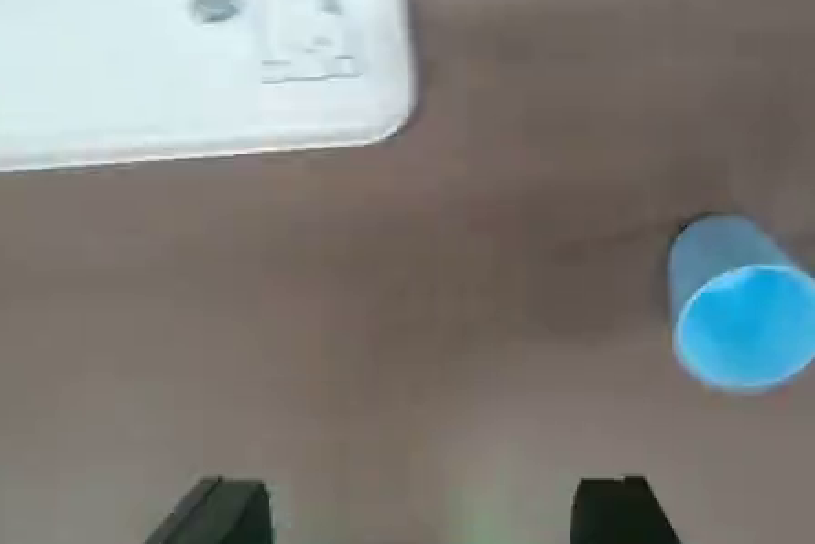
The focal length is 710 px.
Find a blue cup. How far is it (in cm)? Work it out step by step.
Location: (749, 314)
Edges: (671, 251), (801, 370)
Size in pixels = sqrt((801 - 671)^2 + (370 - 251)^2) = 176 px
True size: about 9.4 cm
Depth = focal length * true size / size in pixels = 710 * 9.4 / 176 = 37.9 cm
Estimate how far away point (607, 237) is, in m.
0.430
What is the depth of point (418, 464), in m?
0.530
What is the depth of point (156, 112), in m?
0.408
